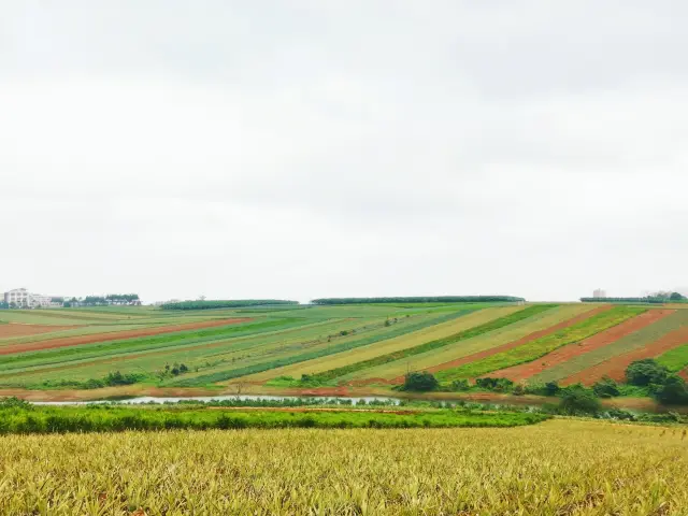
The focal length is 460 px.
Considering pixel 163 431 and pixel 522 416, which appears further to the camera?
pixel 522 416

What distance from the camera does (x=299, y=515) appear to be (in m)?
5.69

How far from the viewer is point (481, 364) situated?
72.2 meters

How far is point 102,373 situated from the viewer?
71.5 metres

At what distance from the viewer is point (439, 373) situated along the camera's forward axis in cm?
7038

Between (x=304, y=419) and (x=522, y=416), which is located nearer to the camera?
(x=304, y=419)

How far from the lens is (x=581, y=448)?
1619cm

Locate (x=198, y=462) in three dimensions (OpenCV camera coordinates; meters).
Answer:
(-2.81, 3.95, 8.77)

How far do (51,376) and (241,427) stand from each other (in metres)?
57.4

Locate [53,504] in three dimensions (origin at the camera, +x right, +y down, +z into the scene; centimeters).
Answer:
(-386, 327, 604)

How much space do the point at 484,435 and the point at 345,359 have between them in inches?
2293

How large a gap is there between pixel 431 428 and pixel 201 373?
167ft

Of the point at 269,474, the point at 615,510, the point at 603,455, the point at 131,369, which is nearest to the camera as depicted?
the point at 615,510

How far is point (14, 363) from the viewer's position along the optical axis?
75.8m

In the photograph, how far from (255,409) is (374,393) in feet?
79.2

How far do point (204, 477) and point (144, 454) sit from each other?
10.0 ft

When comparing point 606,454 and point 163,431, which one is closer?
point 606,454

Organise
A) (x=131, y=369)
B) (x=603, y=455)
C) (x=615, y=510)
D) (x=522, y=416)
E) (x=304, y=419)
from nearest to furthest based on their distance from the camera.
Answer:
(x=615, y=510)
(x=603, y=455)
(x=304, y=419)
(x=522, y=416)
(x=131, y=369)

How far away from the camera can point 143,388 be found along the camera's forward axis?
2594 inches

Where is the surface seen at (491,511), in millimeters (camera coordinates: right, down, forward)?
(1962, 3360, 6043)

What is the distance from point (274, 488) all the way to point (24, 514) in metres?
3.11

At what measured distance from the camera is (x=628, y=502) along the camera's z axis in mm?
6594

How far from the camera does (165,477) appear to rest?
23.7ft
